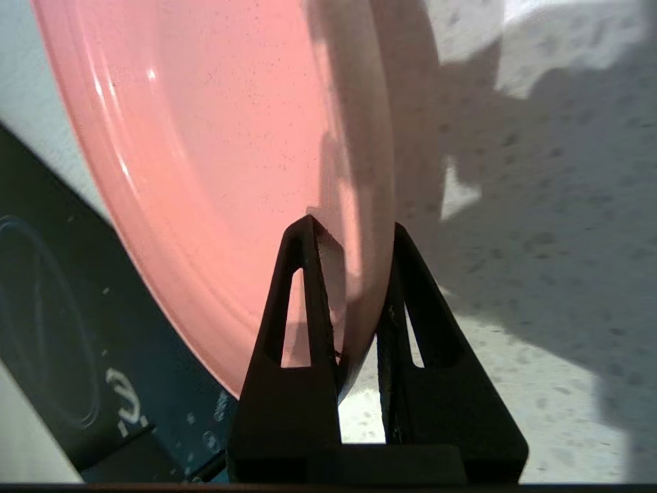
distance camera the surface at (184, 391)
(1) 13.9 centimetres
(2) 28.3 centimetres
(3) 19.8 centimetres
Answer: 2
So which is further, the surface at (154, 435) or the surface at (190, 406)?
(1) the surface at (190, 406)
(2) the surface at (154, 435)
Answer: 2
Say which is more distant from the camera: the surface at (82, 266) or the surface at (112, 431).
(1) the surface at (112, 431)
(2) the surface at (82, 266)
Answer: 1
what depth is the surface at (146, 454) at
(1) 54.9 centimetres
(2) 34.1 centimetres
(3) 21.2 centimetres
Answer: 2
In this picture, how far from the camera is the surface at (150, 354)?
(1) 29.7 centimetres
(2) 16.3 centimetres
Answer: 1
